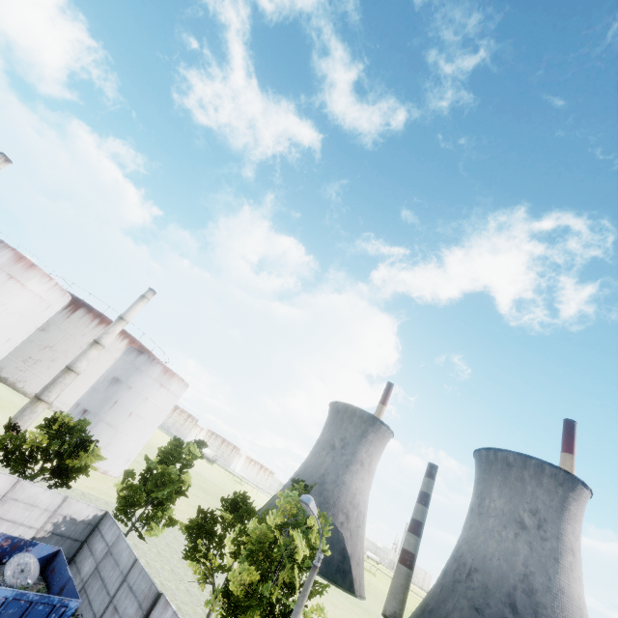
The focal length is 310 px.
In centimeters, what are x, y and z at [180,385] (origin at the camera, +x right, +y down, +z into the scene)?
(-2296, 1367, 5503)

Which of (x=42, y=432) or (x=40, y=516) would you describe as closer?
(x=40, y=516)

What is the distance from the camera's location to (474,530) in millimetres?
70562

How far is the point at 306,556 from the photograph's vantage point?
579 inches

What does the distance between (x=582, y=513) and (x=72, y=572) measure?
95402 millimetres

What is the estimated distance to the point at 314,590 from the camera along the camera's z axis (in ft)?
44.9

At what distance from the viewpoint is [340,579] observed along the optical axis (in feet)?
251

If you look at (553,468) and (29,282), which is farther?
(553,468)

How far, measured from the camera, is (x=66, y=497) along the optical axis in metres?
18.9

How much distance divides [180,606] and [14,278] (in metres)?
40.6

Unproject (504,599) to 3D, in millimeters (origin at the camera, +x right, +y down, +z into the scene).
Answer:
(36743, 54524, 58062)

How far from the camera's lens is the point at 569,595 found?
2304 inches

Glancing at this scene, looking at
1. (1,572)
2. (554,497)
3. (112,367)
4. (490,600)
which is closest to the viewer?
(1,572)

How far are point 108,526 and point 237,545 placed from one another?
8.52 meters

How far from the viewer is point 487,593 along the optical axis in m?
59.7

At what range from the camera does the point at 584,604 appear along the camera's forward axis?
195ft

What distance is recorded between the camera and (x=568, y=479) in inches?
2709

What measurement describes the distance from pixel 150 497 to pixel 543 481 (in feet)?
271

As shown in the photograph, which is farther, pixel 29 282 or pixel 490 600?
pixel 490 600

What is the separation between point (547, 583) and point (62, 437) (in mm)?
84732

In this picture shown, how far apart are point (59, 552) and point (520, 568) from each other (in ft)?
264

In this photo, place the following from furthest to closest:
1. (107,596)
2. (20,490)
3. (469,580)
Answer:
(469,580) → (20,490) → (107,596)

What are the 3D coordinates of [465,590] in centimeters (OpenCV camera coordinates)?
(3147, 5645, 6197)
